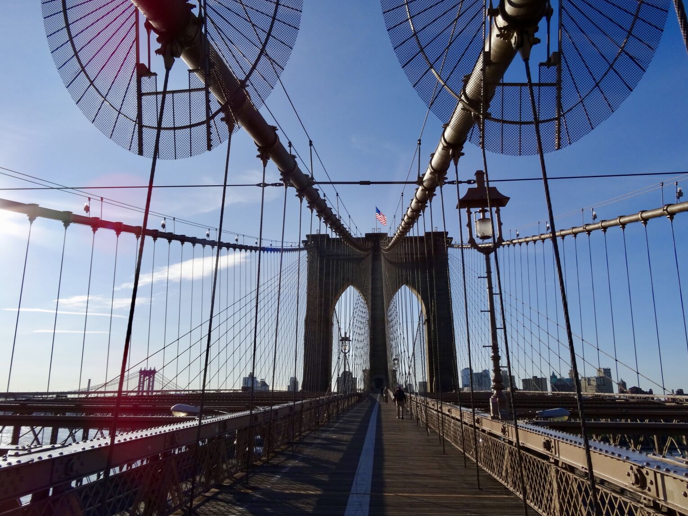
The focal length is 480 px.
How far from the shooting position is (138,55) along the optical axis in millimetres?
4183

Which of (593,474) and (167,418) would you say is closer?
(593,474)

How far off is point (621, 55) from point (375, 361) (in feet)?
143

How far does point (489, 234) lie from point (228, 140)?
3.67m

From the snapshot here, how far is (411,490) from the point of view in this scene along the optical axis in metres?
5.11

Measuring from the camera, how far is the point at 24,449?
2.82m

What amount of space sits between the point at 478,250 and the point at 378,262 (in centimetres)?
3259

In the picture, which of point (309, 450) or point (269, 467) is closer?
point (269, 467)

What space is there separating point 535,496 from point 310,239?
18.9 m

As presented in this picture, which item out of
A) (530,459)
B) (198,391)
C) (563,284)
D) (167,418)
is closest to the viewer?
(563,284)

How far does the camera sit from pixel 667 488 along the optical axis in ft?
7.06

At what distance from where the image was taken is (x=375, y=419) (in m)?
15.1

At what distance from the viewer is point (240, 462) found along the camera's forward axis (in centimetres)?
565

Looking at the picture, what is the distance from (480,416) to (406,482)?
1345 mm

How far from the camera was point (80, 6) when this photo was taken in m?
4.05

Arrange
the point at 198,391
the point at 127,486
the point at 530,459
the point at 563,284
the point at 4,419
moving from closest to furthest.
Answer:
the point at 563,284, the point at 127,486, the point at 530,459, the point at 4,419, the point at 198,391

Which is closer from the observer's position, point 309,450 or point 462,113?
point 462,113

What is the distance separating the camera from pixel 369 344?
38.3m

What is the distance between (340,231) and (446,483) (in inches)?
483

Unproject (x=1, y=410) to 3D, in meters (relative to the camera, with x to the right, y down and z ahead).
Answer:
(-8.83, 3.94, 12.22)

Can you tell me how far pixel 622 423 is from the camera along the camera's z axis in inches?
311

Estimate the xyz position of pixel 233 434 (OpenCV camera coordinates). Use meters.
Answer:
(-1.27, 2.02, 5.47)

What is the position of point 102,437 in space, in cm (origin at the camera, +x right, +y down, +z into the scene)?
(-178, 133, 352)
